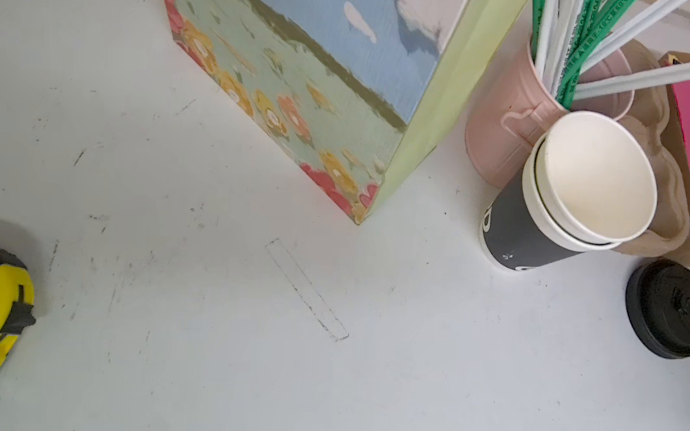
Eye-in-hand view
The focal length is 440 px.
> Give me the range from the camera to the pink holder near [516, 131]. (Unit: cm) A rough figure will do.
34 cm
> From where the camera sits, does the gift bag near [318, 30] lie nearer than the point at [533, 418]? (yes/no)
yes
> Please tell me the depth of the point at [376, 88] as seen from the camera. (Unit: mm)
231 mm
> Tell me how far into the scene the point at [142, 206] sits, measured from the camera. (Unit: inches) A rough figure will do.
14 in
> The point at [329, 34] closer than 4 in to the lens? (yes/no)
no
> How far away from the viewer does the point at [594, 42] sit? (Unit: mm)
310 mm
